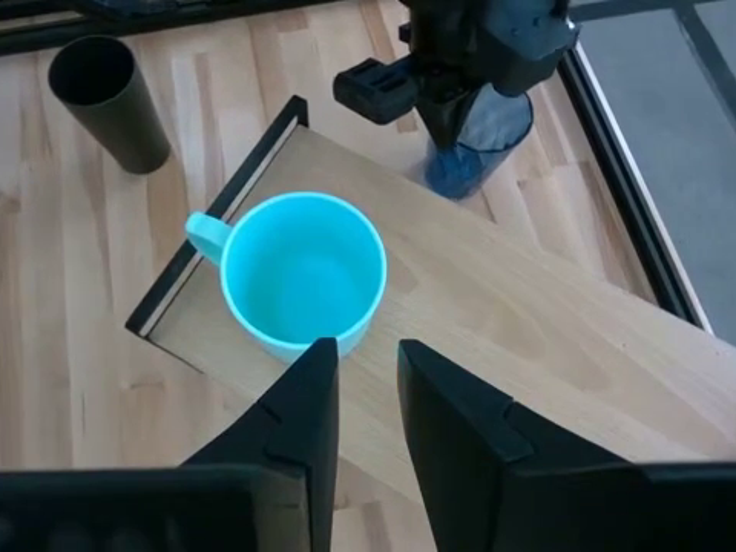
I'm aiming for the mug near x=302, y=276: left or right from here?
left
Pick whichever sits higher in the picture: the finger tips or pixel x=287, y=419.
the finger tips
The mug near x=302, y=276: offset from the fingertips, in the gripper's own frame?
left 0.030 meters; down 0.063 meters; forward 0.219 meters
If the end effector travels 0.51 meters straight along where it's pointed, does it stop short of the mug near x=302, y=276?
no
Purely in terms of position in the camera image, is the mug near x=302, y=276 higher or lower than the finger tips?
higher
